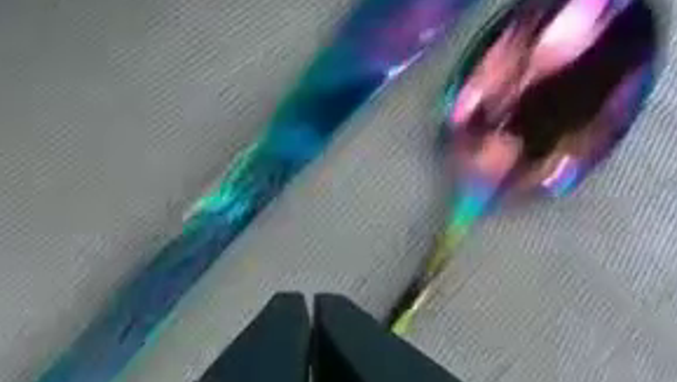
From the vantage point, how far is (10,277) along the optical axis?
12.9 centimetres

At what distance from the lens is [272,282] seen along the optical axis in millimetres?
133

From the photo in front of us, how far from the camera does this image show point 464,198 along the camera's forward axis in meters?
0.135

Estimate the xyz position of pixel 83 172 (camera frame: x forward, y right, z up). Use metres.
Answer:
(0.129, -0.044, 0.003)

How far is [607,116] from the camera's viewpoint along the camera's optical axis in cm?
13.6

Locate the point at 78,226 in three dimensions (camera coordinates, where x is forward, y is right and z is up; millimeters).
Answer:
(129, -46, -6)

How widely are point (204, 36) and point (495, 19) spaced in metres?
0.049

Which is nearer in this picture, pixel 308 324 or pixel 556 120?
pixel 308 324

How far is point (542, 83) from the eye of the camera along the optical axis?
0.134 m

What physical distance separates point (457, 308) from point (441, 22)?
50 millimetres

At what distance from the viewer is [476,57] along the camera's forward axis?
132 millimetres

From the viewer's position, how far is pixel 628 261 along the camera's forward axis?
0.141 metres

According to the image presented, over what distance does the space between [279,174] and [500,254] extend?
0.041 metres

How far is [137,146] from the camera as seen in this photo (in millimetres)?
129

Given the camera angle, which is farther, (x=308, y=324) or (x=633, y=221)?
(x=633, y=221)

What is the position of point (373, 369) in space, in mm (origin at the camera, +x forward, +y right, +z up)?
(81, 3, -19)

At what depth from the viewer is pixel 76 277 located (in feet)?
0.426

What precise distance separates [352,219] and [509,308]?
1.29 inches

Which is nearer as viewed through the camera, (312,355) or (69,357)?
(312,355)

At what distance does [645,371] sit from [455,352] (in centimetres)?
3.6

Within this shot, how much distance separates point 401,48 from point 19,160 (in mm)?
68
